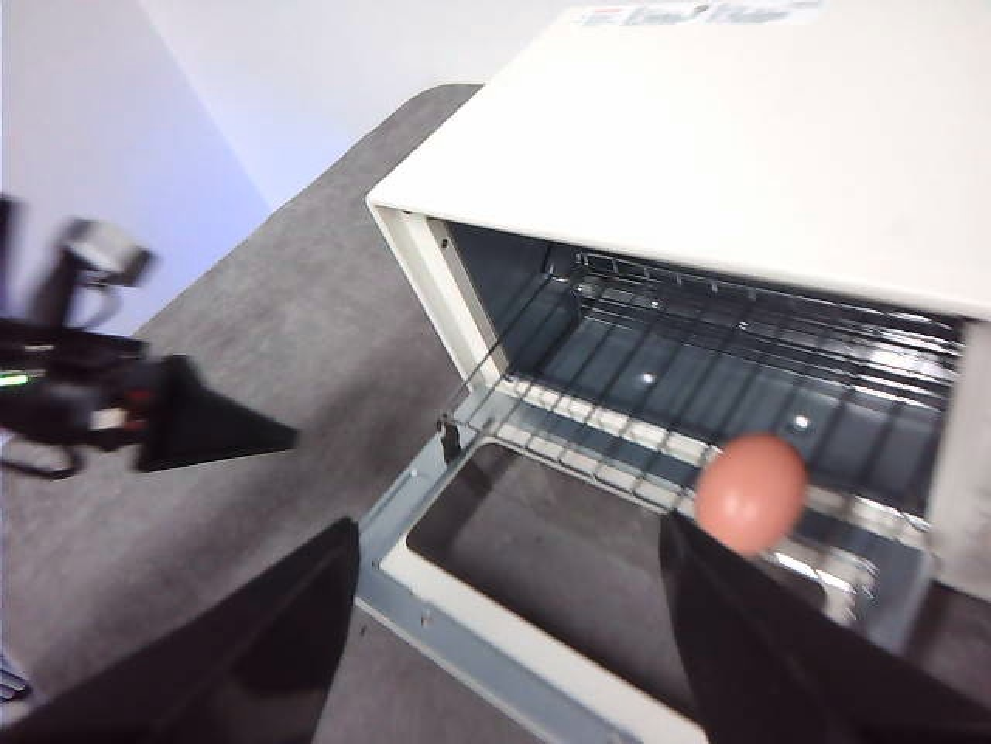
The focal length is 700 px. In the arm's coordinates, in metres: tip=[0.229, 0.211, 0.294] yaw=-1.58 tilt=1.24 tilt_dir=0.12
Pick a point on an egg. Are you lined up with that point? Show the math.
Egg: pixel (751, 493)
Spot straight below the gripper: below the image
Offset right in the image: about 0.053 m
Offset up in the image: about 0.132 m
Image right, in the arm's axes = (cos(yaw), sin(yaw)) = (cos(-1.58), sin(-1.58)) = (-0.009, -1.000)
Image up, in the arm's axes = (-sin(yaw), cos(yaw)) = (1.000, -0.009)
Move = offset right * image right + offset up * image up = 0.053 * (-0.009, -1.000) + 0.132 * (1.000, -0.009) = (0.132, -0.054) m
Goal = tip + move = (0.229, 0.211) + (0.132, -0.054) = (0.361, 0.157) m
Length of the move = sqrt(0.132^2 + (-0.054)^2) = 0.143 m
Lined up (within 0.02 m)? 0.143 >= 0.02, so no
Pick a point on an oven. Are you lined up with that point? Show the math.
Oven: pixel (744, 140)
Spot straight below the gripper: below the image
Offset right in the image: about 0.086 m
Offset up in the image: about 0.216 m
Image right, in the arm's axes = (cos(yaw), sin(yaw)) = (cos(-1.58), sin(-1.58)) = (-0.009, -1.000)
Image up, in the arm's axes = (-sin(yaw), cos(yaw)) = (1.000, -0.009)
Move = offset right * image right + offset up * image up = 0.086 * (-0.009, -1.000) + 0.216 * (1.000, -0.009) = (0.215, -0.088) m
Goal = tip + move = (0.229, 0.211) + (0.215, -0.088) = (0.444, 0.123) m
Length of the move = sqrt(0.215^2 + (-0.088)^2) = 0.232 m
Lined up (within 0.02 m)? 0.232 >= 0.02, so no
